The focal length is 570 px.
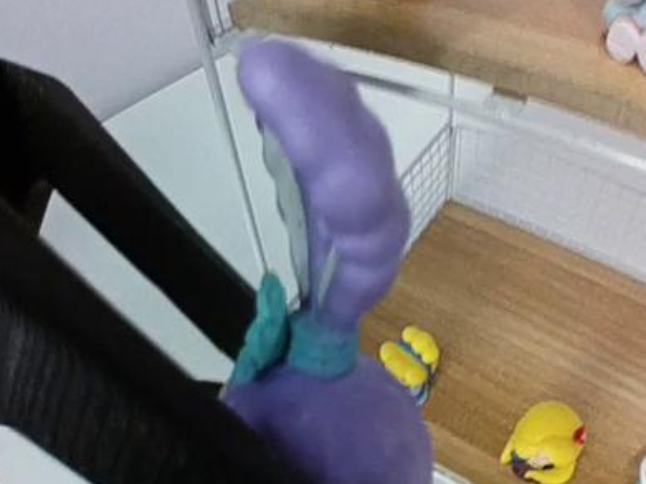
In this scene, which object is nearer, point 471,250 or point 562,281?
point 562,281

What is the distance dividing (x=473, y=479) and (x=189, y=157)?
38.4 centimetres

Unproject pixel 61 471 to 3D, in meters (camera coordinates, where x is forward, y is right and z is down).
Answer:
(0.326, -0.172, 0.150)

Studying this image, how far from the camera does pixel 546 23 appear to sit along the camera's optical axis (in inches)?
5.60

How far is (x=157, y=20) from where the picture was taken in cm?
59.2

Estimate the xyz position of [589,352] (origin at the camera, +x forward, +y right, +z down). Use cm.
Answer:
(33.0, 17.0, 6.8)

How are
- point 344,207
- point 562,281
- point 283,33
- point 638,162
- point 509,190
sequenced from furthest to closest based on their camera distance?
point 509,190
point 562,281
point 283,33
point 638,162
point 344,207

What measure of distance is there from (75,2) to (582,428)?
0.58 meters

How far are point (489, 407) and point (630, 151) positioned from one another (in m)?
0.23

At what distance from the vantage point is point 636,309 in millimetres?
346

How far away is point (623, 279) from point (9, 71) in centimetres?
39.0

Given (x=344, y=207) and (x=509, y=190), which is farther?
(x=509, y=190)

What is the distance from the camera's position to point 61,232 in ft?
1.59

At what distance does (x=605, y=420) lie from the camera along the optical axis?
0.30 metres

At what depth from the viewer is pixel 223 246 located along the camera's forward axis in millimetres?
444

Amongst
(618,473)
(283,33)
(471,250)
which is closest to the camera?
(283,33)

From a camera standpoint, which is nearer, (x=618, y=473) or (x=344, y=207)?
(x=344, y=207)

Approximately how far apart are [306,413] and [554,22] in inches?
5.08

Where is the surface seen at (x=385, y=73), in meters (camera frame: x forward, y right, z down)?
(0.154, 0.018, -0.047)

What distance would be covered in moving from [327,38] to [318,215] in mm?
106

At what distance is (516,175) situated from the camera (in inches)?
17.54

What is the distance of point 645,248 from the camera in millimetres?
390

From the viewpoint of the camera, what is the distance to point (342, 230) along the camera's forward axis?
2.74 inches
